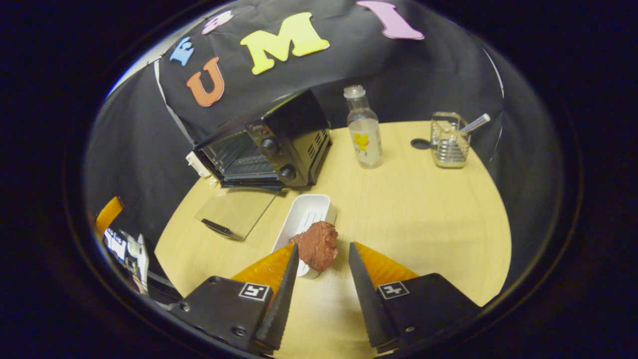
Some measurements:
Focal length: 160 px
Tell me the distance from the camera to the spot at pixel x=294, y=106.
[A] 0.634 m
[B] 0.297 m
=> [B]
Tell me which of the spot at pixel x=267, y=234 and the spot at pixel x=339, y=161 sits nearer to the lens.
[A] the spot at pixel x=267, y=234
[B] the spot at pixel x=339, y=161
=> [A]
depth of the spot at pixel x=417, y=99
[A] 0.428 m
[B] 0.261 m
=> [A]
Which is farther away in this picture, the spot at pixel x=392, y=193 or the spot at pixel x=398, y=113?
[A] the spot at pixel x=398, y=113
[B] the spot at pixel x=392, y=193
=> [A]
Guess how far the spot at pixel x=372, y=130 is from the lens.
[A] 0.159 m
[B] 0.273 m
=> [B]
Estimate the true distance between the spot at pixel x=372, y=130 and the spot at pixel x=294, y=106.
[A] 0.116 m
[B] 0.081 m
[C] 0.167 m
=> [C]
